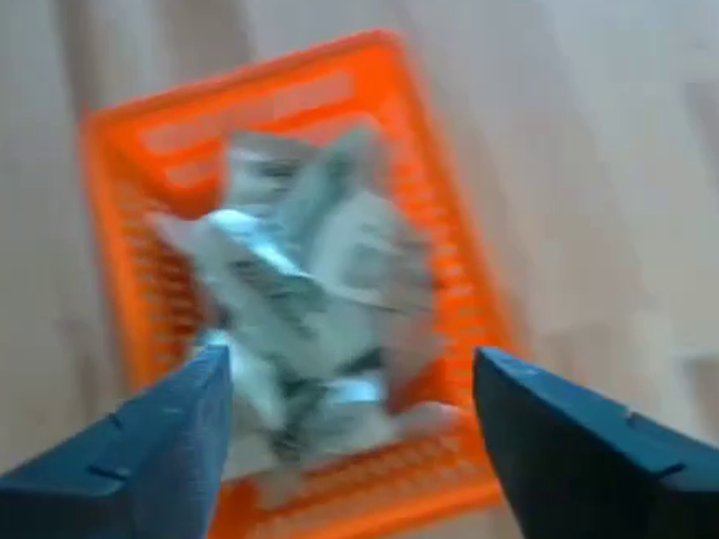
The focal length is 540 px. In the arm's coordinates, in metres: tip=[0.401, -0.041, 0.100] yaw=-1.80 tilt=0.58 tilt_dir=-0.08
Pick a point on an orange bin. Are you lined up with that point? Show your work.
Orange bin: pixel (302, 94)
Spot straight below the gripper: (362, 377)
Gap right in the picture ≈ -0.019 m
Gap up in the picture ≈ 0.096 m
Picture right, in the arm's axes = (cos(yaw), sin(yaw)) = (cos(-1.80), sin(-1.80)) = (-0.227, -0.974)
Picture up, in the arm's axes = (-sin(yaw), cos(yaw)) = (0.974, -0.227)
Move = gap right · picture right + gap up · picture up = -0.019 · (-0.227, -0.974) + 0.096 · (0.974, -0.227) = (0.098, -0.003) m
Target = tip + move = (0.401, -0.041) + (0.098, -0.003) = (0.499, -0.044) m
Length of the move = √(0.098² + (-0.003)²) = 0.098 m
Lined up (within 0.02 m)? 0.098 ≥ 0.02, so no
